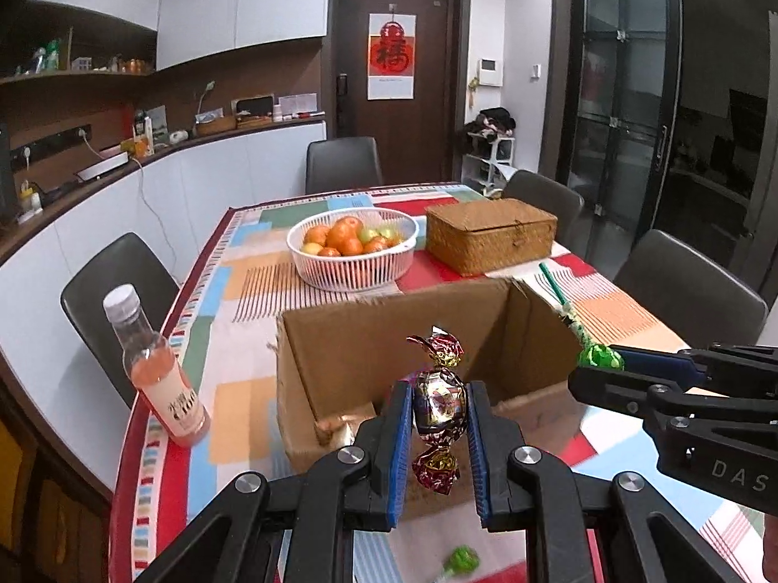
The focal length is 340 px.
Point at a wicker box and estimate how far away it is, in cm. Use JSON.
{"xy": [477, 236], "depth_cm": 60.9}
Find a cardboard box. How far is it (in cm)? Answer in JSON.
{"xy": [342, 354], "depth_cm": 31.9}
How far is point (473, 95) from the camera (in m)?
2.117
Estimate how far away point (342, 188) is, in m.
1.598
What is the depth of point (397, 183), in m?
2.495
